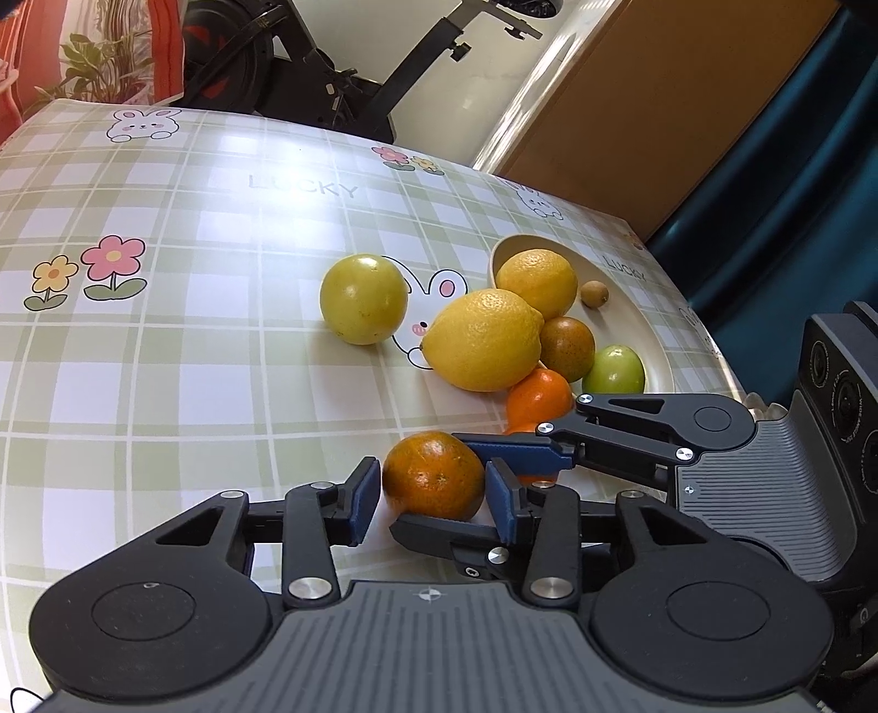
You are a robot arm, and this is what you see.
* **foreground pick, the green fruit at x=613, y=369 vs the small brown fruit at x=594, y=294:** the green fruit
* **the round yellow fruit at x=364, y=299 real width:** 45 millimetres
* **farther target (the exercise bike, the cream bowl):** the exercise bike
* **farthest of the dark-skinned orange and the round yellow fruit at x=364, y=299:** the round yellow fruit
